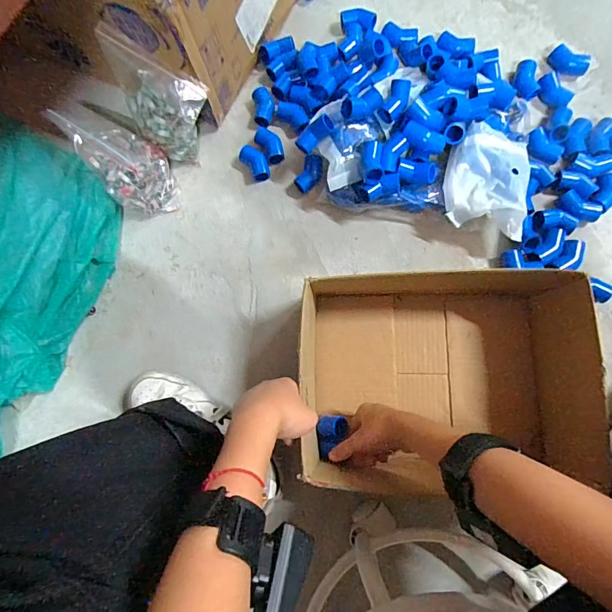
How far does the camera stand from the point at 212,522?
25.0 cm

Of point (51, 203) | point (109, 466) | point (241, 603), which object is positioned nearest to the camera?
point (241, 603)

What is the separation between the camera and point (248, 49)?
1.885ft

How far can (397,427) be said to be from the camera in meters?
0.404

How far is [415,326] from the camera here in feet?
1.797

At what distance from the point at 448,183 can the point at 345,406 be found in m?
0.319

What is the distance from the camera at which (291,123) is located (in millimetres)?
591

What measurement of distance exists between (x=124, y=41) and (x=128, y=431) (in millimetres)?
432

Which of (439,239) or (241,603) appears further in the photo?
(439,239)

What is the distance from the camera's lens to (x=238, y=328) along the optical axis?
1.866ft

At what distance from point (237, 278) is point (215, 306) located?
0.051m

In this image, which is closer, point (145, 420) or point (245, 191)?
point (145, 420)

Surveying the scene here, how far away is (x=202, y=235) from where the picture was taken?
590 millimetres

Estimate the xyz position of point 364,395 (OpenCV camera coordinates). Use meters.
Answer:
(0.077, 0.118, 0.532)

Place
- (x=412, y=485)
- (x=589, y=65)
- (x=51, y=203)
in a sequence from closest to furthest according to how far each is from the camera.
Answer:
(x=412, y=485) < (x=51, y=203) < (x=589, y=65)

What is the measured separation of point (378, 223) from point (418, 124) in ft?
0.442

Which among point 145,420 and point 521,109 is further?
point 521,109

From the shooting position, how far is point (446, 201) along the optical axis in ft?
1.720

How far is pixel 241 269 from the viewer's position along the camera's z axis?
0.581 metres

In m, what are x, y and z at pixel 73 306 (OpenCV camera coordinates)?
(-0.323, 0.000, 0.563)

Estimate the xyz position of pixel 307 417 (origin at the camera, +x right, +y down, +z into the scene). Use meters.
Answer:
(0.002, 0.103, 0.377)

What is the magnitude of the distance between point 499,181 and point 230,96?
15.60 inches

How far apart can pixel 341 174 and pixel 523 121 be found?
10.15 inches
